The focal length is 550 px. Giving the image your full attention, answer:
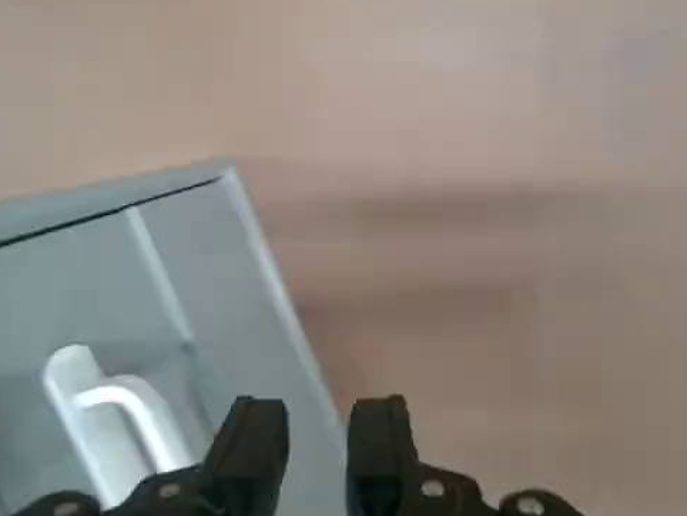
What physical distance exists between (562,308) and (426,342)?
4.67 inches

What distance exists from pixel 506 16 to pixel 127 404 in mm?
372

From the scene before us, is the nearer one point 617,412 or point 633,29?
point 633,29

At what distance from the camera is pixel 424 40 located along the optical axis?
0.429 meters

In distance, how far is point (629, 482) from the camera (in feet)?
1.595

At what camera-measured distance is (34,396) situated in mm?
235

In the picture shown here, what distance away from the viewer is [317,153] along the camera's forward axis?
1.532ft

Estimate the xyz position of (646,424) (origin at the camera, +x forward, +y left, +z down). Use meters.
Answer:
(0.470, -0.262, 0.144)

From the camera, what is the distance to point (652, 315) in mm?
446

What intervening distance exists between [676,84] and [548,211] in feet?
0.427

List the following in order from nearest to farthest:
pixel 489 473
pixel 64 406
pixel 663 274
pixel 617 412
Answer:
pixel 64 406 → pixel 663 274 → pixel 617 412 → pixel 489 473

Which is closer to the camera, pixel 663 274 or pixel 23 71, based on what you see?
pixel 663 274

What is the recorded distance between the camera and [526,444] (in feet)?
1.628

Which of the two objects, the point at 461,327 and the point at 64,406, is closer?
the point at 64,406

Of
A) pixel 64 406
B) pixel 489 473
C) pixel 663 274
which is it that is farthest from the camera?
pixel 489 473

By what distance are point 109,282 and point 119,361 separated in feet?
0.140

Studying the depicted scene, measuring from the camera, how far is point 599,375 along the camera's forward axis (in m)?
0.467

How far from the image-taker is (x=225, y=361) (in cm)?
38.2

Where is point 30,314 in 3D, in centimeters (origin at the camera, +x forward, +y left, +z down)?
(24.5, 13.8, 2.5)

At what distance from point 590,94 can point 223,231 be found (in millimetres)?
303

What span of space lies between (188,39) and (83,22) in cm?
9.9

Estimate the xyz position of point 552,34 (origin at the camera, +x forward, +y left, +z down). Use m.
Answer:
(0.410, -0.158, -0.169)

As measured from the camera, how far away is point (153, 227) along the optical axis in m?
0.351
